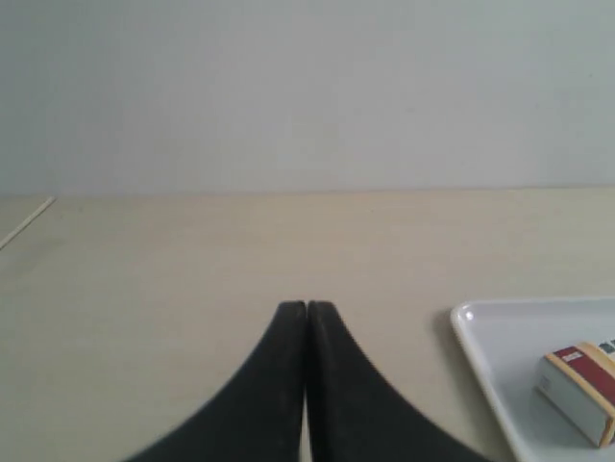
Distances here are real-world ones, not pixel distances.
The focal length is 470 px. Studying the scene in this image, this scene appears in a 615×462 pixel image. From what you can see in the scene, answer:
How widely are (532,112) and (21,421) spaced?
2.104ft

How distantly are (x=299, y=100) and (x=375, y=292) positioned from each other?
27.9 cm

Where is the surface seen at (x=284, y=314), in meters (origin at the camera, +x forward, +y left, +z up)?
(0.107, 0.005, -0.024)

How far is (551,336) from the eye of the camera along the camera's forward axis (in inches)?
16.13

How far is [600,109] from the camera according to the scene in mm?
623

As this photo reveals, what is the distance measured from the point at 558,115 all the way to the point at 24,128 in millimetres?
710

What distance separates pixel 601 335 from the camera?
409mm

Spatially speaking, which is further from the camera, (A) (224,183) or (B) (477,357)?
(A) (224,183)

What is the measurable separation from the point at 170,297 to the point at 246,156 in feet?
0.833

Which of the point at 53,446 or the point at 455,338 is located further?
the point at 455,338

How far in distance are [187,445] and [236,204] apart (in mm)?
613

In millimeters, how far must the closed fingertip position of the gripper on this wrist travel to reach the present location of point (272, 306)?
344

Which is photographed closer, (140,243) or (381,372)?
(381,372)

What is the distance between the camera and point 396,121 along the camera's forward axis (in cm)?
63.3

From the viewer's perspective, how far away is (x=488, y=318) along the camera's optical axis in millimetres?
432

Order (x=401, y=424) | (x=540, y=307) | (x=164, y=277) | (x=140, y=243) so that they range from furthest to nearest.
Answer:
(x=140, y=243), (x=164, y=277), (x=540, y=307), (x=401, y=424)

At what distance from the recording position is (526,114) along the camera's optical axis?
0.628m

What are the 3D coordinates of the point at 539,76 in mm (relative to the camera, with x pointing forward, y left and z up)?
(601, -294, 167)

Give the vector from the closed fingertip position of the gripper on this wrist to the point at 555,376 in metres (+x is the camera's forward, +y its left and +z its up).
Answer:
(0.213, -0.172, -0.084)

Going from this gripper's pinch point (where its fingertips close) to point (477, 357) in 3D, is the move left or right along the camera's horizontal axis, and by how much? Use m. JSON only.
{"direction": "right", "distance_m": 0.134}

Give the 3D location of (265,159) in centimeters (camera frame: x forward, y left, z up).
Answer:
(66.3, 5.6, 7.1)

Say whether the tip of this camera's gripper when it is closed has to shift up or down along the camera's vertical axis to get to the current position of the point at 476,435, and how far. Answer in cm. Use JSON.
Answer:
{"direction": "down", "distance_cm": 12.1}

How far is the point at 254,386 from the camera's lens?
78 mm

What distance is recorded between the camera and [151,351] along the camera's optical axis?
405 millimetres

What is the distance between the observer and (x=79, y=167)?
0.673 metres

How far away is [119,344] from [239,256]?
0.166 m

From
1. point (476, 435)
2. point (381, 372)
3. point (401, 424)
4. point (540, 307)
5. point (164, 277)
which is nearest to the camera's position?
point (401, 424)
